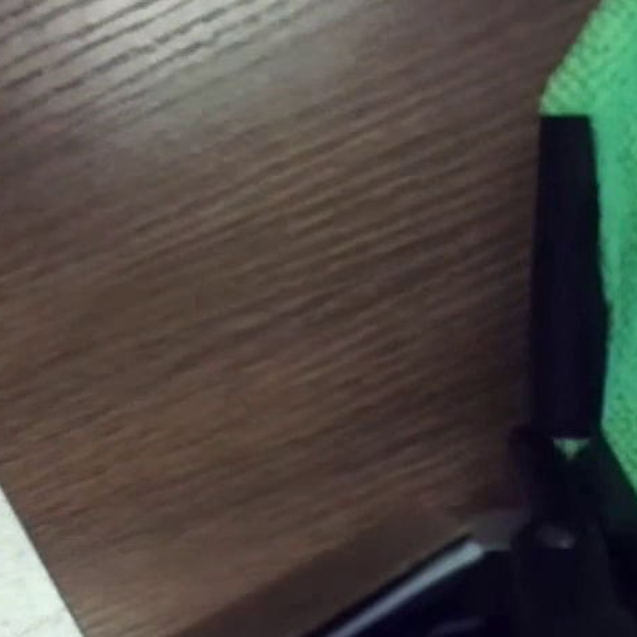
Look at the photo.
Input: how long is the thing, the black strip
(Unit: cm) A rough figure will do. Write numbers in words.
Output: Five centimetres
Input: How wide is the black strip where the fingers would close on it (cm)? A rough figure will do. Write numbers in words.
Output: One centimetre
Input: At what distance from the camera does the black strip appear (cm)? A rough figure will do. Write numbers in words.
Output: Sixteen centimetres
